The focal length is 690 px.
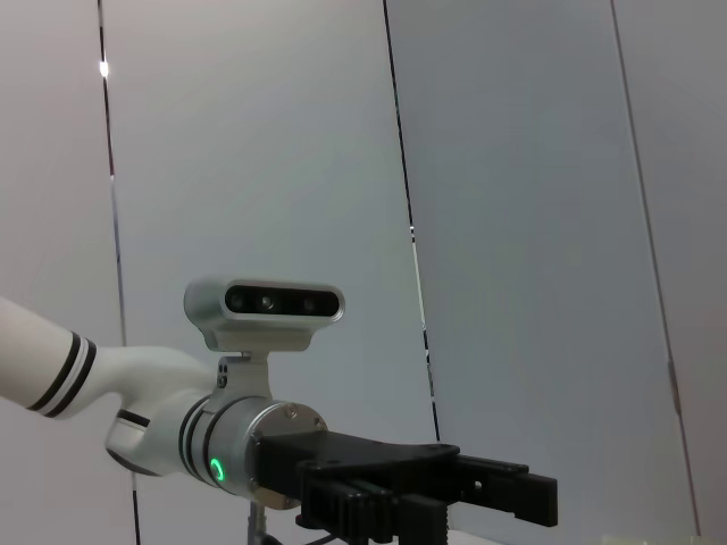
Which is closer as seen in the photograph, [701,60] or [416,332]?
[701,60]

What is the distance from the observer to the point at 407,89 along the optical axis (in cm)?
100.3

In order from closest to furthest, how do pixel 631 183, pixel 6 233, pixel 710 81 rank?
1. pixel 710 81
2. pixel 631 183
3. pixel 6 233

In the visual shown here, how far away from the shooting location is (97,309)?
83.4cm

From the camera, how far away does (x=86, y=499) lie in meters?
0.799

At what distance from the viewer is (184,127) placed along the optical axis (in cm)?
90.9

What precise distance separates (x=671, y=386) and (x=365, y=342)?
0.428 meters

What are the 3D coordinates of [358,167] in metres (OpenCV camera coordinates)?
(-0.018, -0.154, 0.989)

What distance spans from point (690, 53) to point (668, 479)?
1.247 feet

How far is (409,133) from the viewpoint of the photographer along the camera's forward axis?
1001 mm

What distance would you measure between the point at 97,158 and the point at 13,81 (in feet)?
0.426

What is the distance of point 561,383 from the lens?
0.752 m

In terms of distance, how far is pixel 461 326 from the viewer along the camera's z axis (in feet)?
2.978

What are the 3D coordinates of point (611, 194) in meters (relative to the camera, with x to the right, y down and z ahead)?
(0.236, -0.078, 0.679)

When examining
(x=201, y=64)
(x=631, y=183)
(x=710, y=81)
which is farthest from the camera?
(x=201, y=64)

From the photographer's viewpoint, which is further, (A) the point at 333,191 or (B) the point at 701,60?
(A) the point at 333,191

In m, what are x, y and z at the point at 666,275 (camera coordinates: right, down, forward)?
(0.267, 0.001, 0.629)

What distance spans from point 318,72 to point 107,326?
0.456 m

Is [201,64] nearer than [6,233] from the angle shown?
No

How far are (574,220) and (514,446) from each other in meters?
0.285

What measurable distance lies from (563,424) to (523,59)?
40.8 cm

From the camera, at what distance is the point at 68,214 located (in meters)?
0.839

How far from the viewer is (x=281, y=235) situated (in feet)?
3.056
